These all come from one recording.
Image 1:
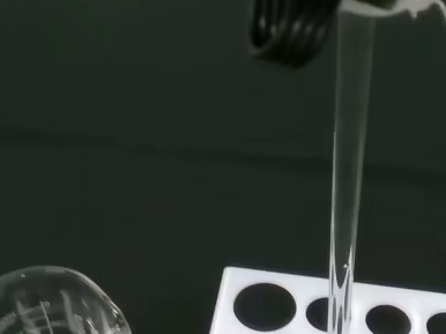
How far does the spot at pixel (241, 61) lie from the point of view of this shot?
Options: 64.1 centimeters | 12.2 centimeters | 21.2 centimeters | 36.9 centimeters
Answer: 64.1 centimeters
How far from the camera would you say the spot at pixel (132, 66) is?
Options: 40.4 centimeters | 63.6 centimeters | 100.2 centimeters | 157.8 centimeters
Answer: 63.6 centimeters
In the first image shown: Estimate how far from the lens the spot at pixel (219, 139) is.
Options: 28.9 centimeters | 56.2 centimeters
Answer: 56.2 centimeters
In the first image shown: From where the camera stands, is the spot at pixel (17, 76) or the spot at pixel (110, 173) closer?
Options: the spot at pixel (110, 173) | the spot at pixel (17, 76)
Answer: the spot at pixel (110, 173)
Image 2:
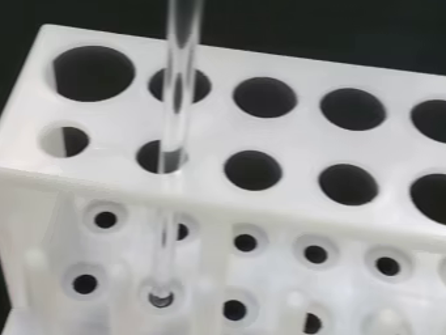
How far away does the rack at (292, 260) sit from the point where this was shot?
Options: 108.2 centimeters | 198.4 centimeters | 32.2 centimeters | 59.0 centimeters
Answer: 32.2 centimeters
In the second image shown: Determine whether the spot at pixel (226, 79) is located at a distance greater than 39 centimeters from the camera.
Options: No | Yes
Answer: No
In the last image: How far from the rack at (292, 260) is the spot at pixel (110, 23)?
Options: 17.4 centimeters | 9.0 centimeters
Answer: 17.4 centimeters
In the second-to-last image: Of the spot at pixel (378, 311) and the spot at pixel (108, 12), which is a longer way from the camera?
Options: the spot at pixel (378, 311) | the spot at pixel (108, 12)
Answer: the spot at pixel (108, 12)
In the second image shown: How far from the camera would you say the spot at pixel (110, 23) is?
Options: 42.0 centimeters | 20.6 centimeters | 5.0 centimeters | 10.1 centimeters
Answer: 42.0 centimeters
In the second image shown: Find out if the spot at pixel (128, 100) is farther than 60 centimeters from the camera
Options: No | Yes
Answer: No
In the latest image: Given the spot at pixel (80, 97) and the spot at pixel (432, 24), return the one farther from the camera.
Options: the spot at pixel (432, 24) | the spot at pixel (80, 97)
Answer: the spot at pixel (432, 24)
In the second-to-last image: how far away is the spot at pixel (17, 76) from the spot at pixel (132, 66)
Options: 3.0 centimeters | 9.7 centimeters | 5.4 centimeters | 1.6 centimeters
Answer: 9.7 centimeters
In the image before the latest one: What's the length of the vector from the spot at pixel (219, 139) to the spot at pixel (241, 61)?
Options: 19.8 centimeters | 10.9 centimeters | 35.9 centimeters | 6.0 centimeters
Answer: 10.9 centimeters
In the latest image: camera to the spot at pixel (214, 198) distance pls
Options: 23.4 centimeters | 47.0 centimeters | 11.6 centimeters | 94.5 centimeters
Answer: 23.4 centimeters
